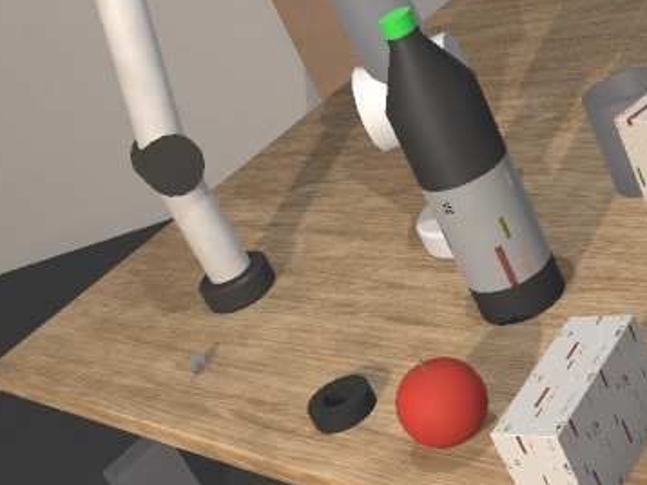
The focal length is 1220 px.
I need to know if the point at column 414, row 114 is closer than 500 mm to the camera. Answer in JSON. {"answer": false}
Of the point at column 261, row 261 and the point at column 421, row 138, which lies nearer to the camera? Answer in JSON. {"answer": "point at column 421, row 138"}
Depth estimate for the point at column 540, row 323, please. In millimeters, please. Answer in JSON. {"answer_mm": 1144}
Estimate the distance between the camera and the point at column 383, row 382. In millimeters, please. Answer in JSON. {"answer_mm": 1181}
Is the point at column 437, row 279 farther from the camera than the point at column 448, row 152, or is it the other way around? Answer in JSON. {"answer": "point at column 437, row 279"}
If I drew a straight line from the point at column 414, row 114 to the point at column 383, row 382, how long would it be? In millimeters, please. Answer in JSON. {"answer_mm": 271}
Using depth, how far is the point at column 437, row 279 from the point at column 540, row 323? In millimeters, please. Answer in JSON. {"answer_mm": 192}
